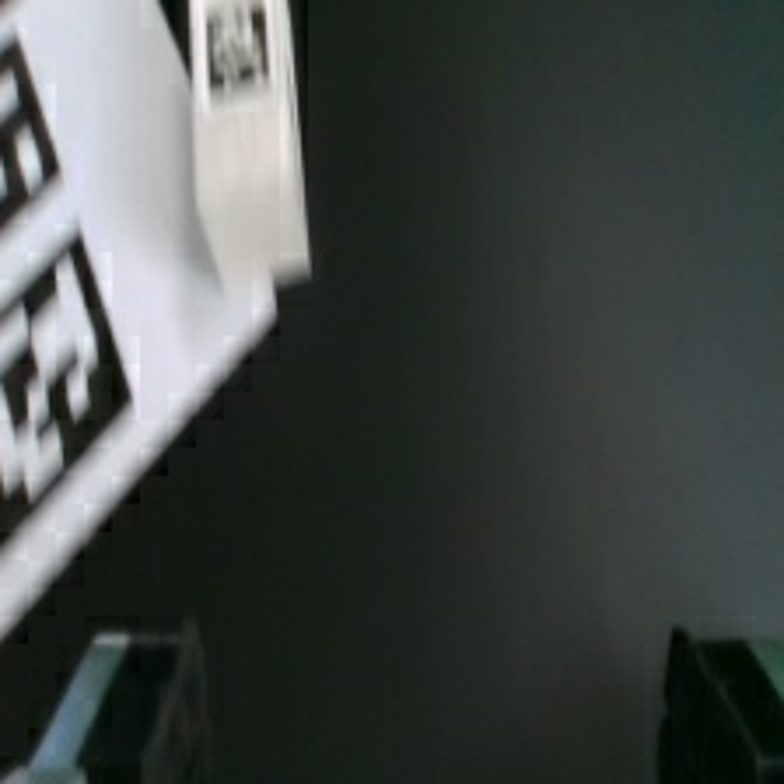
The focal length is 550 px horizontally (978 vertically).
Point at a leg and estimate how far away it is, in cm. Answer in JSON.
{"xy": [246, 141], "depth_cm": 17.6}
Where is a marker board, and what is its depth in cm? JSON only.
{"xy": [71, 334], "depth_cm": 19.4}
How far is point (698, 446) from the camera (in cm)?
18.3
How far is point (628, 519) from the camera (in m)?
0.18
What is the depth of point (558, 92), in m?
0.22
